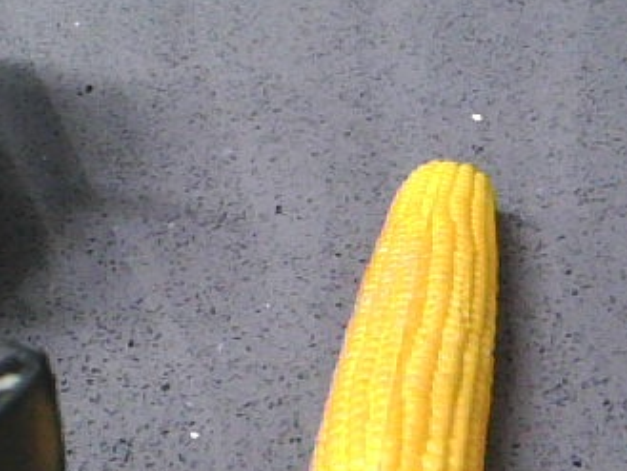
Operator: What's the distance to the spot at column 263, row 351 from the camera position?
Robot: Depth: 36.2 centimetres.
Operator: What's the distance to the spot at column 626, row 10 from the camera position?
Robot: Depth: 49.1 centimetres.
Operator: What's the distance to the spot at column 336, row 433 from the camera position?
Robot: Depth: 28.4 centimetres.
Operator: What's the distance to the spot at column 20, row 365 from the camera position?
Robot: Depth: 11.2 centimetres.
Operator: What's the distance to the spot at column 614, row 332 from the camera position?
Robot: Depth: 34.7 centimetres.
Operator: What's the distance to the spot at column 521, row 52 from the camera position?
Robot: Depth: 47.6 centimetres.
